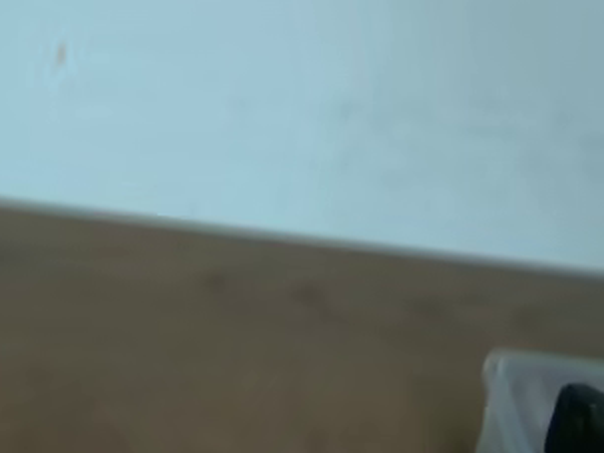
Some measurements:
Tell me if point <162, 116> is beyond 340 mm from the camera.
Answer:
Yep.
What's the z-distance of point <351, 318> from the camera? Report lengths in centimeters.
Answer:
The distance between the lens and point <351, 318> is 58.2 cm.
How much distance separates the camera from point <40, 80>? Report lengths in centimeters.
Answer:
In this image, the depth of point <40, 80> is roughly 58.6 cm.
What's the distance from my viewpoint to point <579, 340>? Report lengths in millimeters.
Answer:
The range from the camera to point <579, 340> is 609 mm.
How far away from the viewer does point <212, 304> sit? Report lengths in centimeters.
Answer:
Point <212, 304> appears at a camera distance of 56.9 cm.
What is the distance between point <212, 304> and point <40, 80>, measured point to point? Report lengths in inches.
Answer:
Between point <212, 304> and point <40, 80>, the distance is 10.5 in.
